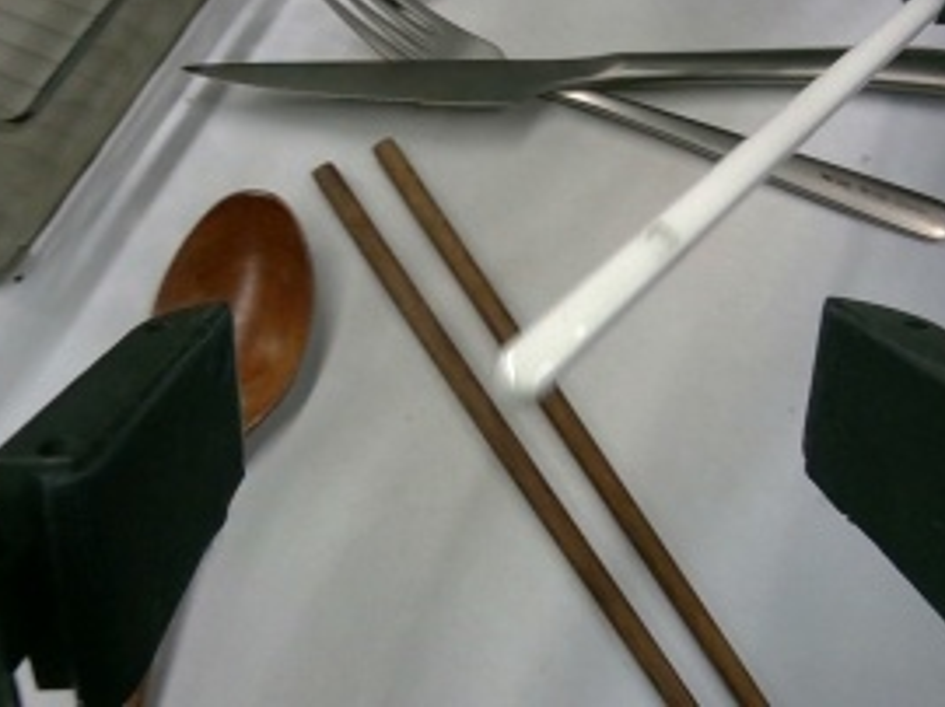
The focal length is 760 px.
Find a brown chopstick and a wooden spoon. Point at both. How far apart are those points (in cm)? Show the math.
Brown chopstick: pixel (348, 208), depth ~ 21.0 cm
Wooden spoon: pixel (239, 260), depth ~ 19.3 cm
Offset across the image ~ 2.9 cm
Depth offset = 21.0 - 19.3 = 1.7 cm
Distance = sqrt(offset across the image**2 + depth offset**2) = sqrt(2.9**2 + 1.7**2) = 3.4 cm
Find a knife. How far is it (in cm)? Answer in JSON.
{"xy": [477, 85], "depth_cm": 21.8}
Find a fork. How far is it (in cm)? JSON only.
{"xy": [407, 33], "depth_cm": 23.1}
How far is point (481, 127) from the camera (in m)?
0.225
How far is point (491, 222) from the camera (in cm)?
21.3
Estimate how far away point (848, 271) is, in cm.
20.5
